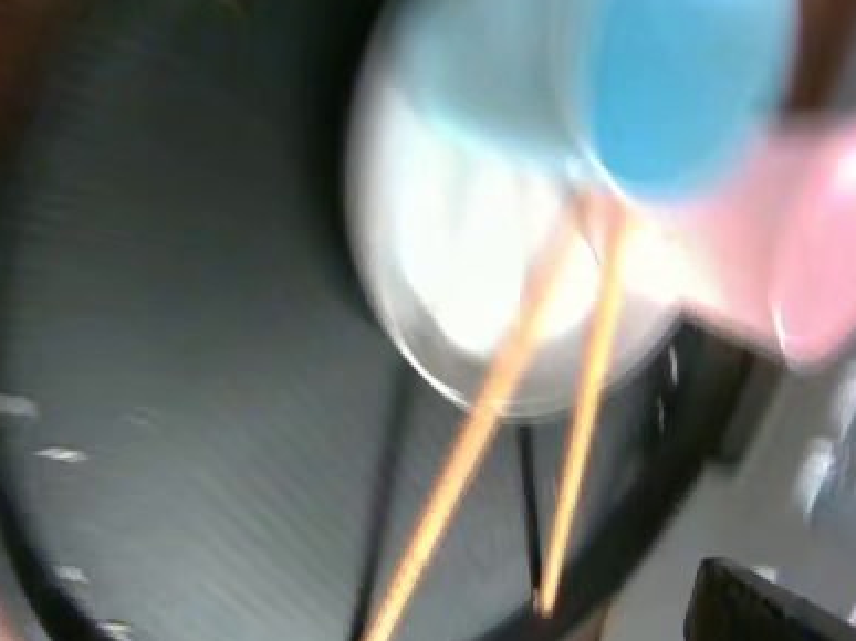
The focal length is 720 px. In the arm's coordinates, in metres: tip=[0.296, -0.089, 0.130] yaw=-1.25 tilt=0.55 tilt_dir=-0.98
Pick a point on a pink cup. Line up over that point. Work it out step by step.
Pink cup: pixel (768, 253)
Where the gripper would land: (100, 331)
Gap right in the image ~ 0.185 m
Gap up in the image ~ 0.022 m
Image right, in the arm's axes = (cos(yaw), sin(yaw)) = (cos(-1.25), sin(-1.25)) = (0.315, -0.949)
Image up, in the arm's axes = (-sin(yaw), cos(yaw)) = (0.949, 0.315)
Move = gap right * image right + gap up * image up = 0.185 * (0.315, -0.949) + 0.022 * (0.949, 0.315) = (0.079, -0.169) m
Goal = tip + move = (0.296, -0.089) + (0.079, -0.169) = (0.375, -0.258) m
Distance to move = sqrt(0.079**2 + (-0.169)**2) = 0.187 m
Lined up before the move (within 0.02 m)? 0.187 >= 0.02, so no
